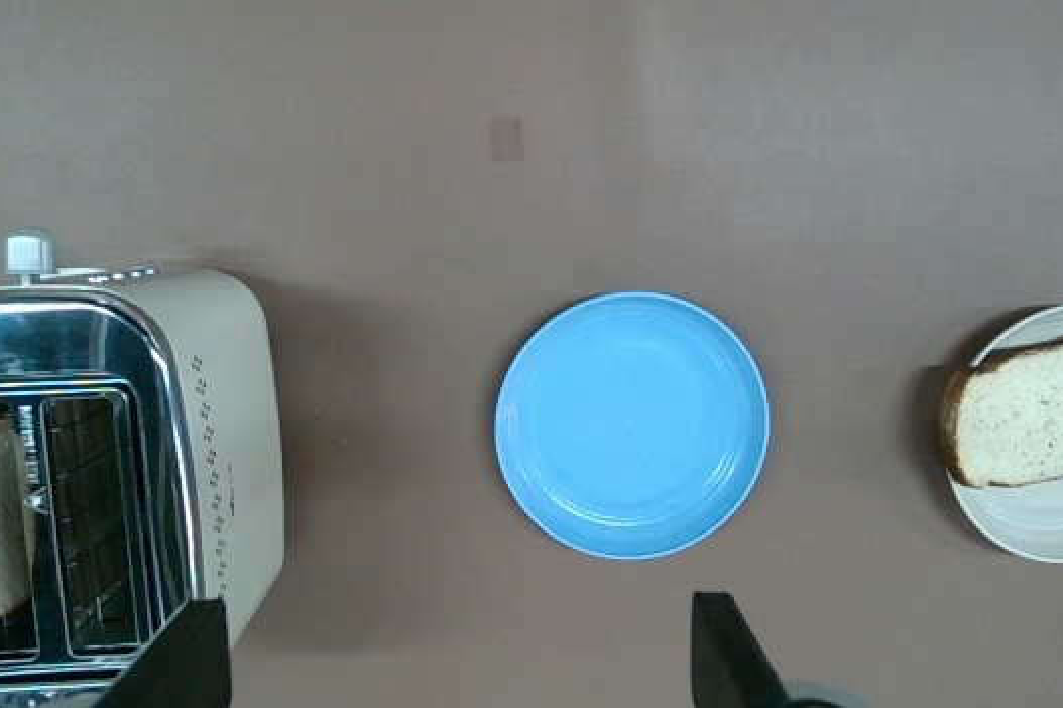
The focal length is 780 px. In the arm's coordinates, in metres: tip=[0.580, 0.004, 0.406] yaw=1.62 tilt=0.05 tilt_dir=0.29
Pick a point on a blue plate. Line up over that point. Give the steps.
Blue plate: at (632, 418)
Going straight down, the gripper lands at: (493, 321)
Error right in the picture ≈ 0.100 m
Error up in the picture ≈ -0.074 m
Picture right, in the arm's axes = (cos(yaw), sin(yaw)) = (cos(1.62), sin(1.62)) = (-0.049, 0.999)
Picture up, in the arm's axes = (-sin(yaw), cos(yaw)) = (-0.999, -0.049)
Move = error right · picture right + error up · picture up = 0.100 · (-0.049, 0.999) + (-0.074) · (-0.999, -0.049) = (0.069, 0.104) m
New position = tip + move = (0.580, 0.004) + (0.069, 0.104) = (0.649, 0.108) m
Length of the move = √(0.069² + 0.104²) = 0.125 m
Already lined up (within 0.02 m)? 0.125 ≥ 0.02, so no
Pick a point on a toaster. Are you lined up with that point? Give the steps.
Toaster: at (130, 376)
Going straight down, the gripper lands at: (493, 321)
Error right in the picture ≈ -0.180 m
Error up in the picture ≈ 0.003 m
Picture right, in the arm's axes = (cos(yaw), sin(yaw)) = (cos(1.62), sin(1.62)) = (-0.049, 0.999)
Picture up, in the arm's axes = (-sin(yaw), cos(yaw)) = (-0.999, -0.049)
Move = error right · picture right + error up · picture up = -0.180 · (-0.049, 0.999) + 0.003 · (-0.999, -0.049) = (0.006, -0.180) m
New position = tip + move = (0.580, 0.004) + (0.006, -0.180) = (0.586, -0.176) m
Length of the move = √(0.006² + (-0.180)²) = 0.180 m
Lined up (within 0.02 m)? 0.180 ≥ 0.02, so no
